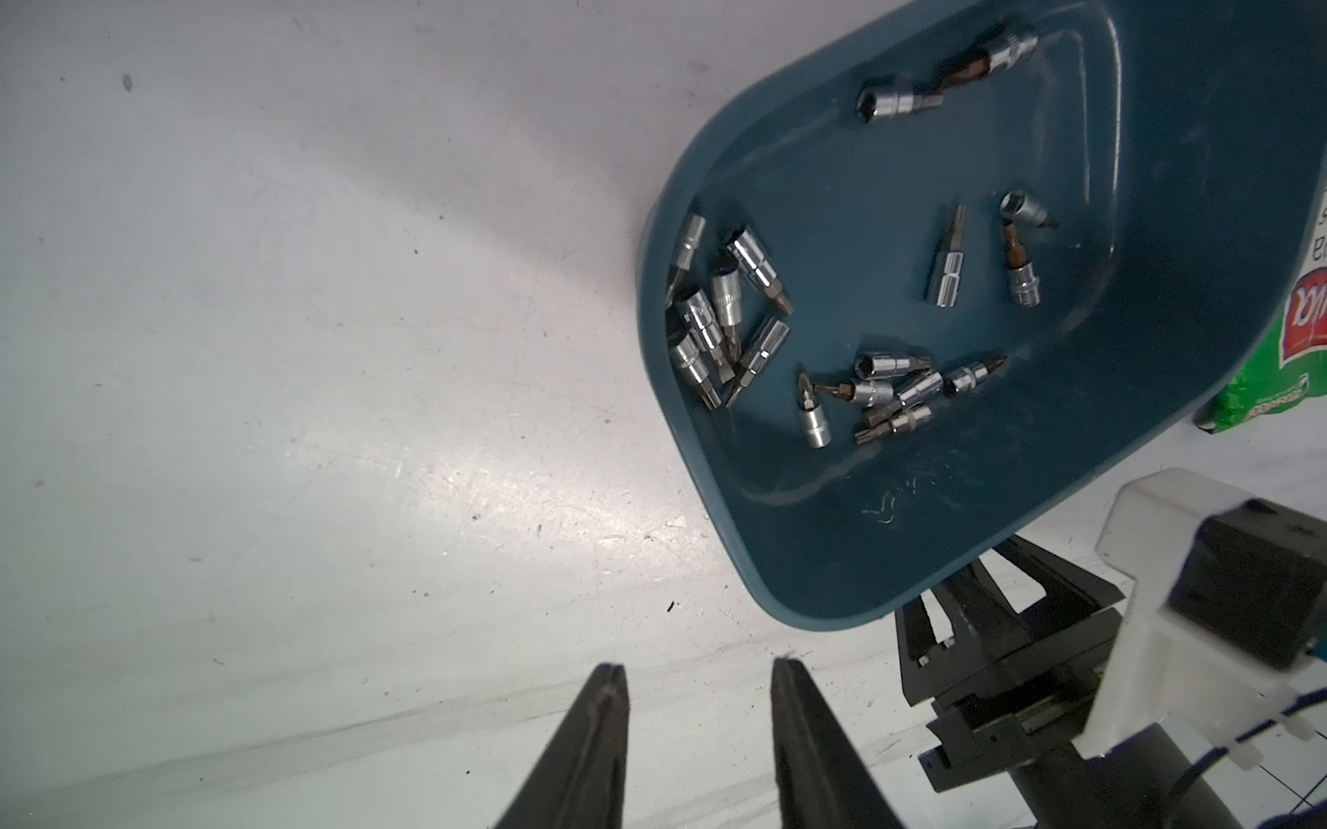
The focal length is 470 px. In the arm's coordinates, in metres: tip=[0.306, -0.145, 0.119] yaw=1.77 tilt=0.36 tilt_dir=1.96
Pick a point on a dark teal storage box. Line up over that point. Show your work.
Dark teal storage box: at (1158, 122)
Spot straight below the gripper: (582, 447)
Error right in the image ≈ 0.239 m
Error up in the image ≈ 0.112 m
Image right, in the arm's axes = (cos(yaw), sin(yaw)) = (cos(1.77), sin(1.77)) = (-0.198, 0.980)
Image up, in the arm's axes = (-sin(yaw), cos(yaw)) = (-0.980, -0.198)
Move = error right × image right + error up × image up = 0.239 × (-0.198, 0.980) + 0.112 × (-0.980, -0.198) = (-0.157, 0.212) m
New position = tip + move = (0.306, -0.145) + (-0.157, 0.212) = (0.149, 0.067) m
Distance to move = √((-0.157)² + 0.212²) = 0.264 m
Lined up already (within 0.02 m)? 0.264 ≥ 0.02, so no
